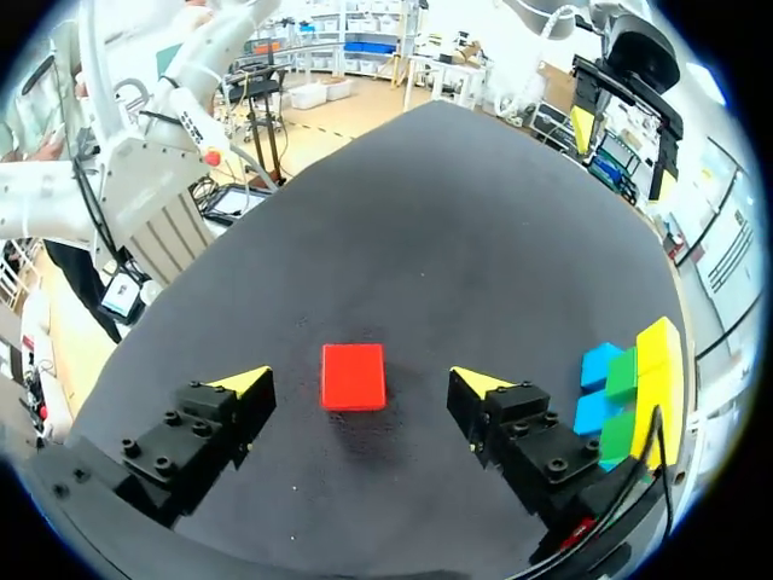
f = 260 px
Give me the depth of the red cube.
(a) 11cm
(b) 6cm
(a)
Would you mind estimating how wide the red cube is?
3cm
